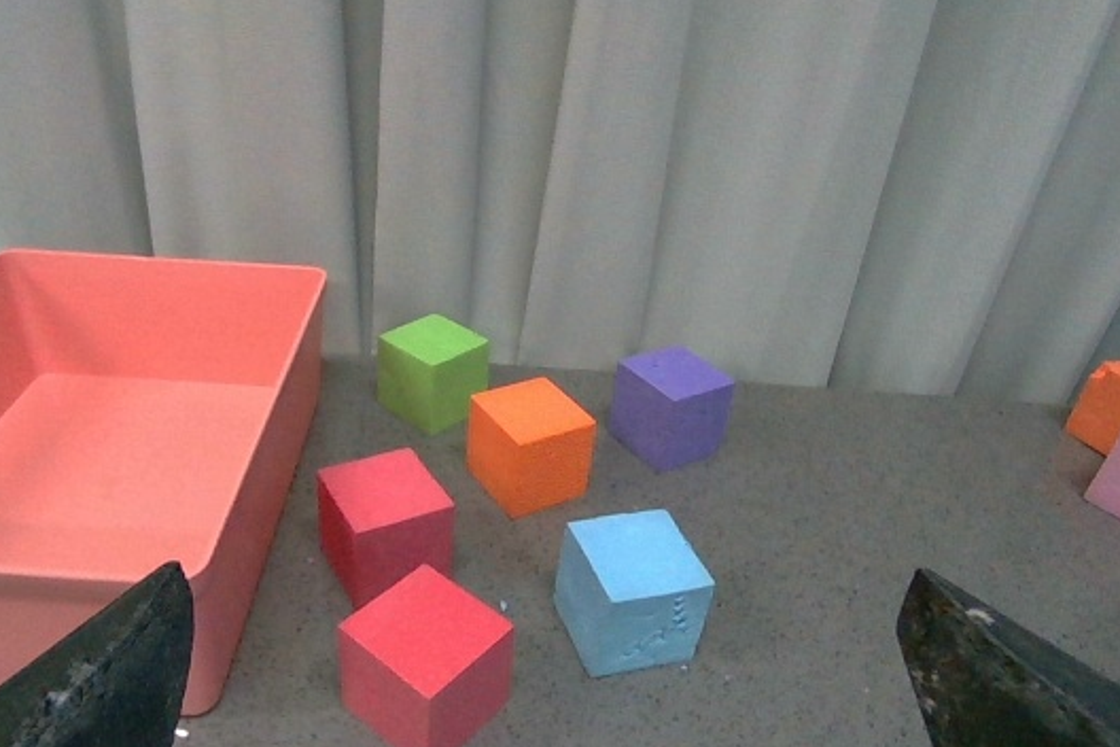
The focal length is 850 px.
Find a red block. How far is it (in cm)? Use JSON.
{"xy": [427, 652], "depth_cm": 38.0}
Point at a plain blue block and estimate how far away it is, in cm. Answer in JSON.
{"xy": [635, 586], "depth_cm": 42.2}
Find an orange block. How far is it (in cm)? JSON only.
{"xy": [531, 438], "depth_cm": 52.7}
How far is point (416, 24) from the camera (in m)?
0.569
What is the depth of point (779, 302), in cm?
67.5
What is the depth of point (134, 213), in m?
0.698
